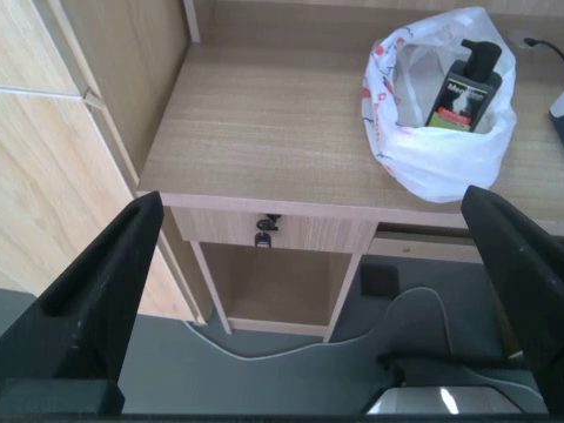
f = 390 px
Camera-to-point (284, 321) range?
Answer:
100.2 cm
What's the additional depth of point (331, 321) compared with point (69, 107)?
Answer:
49.4 cm
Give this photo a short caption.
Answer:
A dark pump bottle sits in a white plastic bag on a wooden desk.
Tell me how far into the scene point (545, 376) sits, measured from the camera.
Answer:
9.2 cm
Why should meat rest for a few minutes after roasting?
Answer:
Resting helps the meat hold on to its juices when it is cut.
I need to know which is nearer the camera, the pump bottle at (464, 87) or point (357, 236).
Answer:
the pump bottle at (464, 87)
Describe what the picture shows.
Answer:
Seen from above between two dark gripper fingers, a light wood desk holds an open white plastic bag with a black bottle in it, and below the desktop are a drawer with a key in its lock, an open compartment and a cable running across the grey floor.
